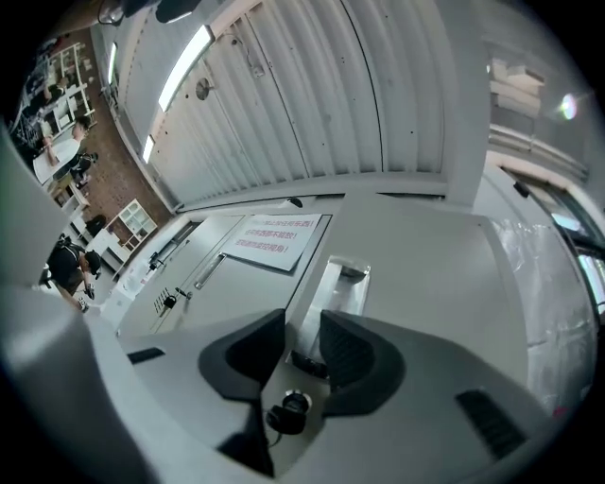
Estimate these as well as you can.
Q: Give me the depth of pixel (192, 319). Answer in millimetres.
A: About 206 millimetres.
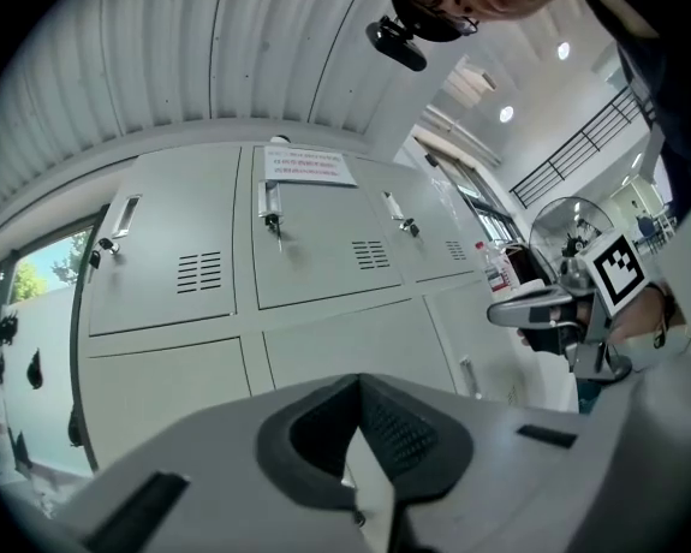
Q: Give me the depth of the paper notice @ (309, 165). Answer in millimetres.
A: About 407 millimetres.
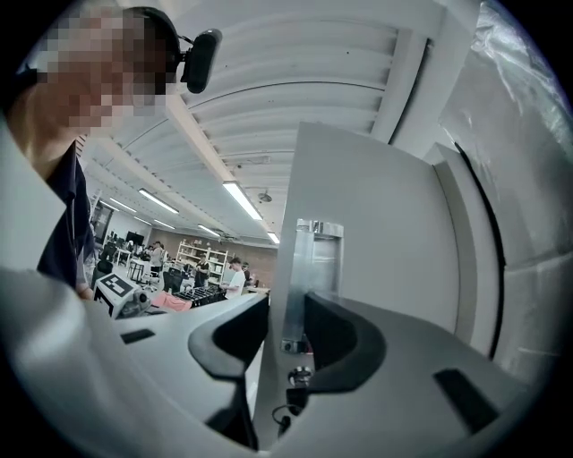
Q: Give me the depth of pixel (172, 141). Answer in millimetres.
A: About 1318 millimetres.
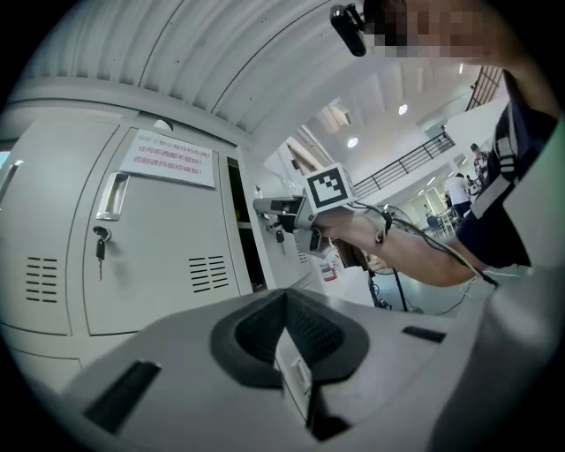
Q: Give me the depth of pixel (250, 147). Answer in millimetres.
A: About 1308 millimetres.
